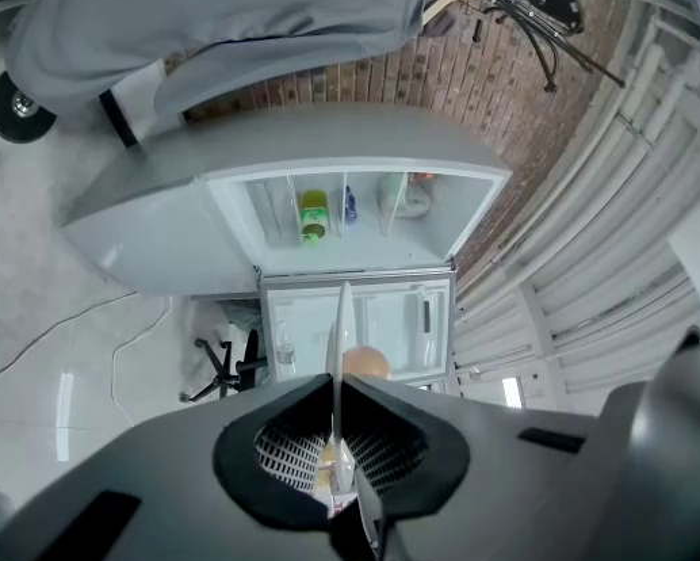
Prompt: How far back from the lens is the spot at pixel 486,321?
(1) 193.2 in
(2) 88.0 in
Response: (2) 88.0 in

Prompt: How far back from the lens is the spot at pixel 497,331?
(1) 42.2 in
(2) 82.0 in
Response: (2) 82.0 in

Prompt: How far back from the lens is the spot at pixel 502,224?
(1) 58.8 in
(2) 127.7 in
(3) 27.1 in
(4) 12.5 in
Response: (1) 58.8 in

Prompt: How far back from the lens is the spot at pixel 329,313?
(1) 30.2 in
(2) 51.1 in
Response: (1) 30.2 in

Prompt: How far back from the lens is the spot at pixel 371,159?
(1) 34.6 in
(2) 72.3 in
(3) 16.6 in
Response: (3) 16.6 in

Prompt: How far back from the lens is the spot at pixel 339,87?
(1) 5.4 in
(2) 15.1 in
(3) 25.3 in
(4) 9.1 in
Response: (3) 25.3 in

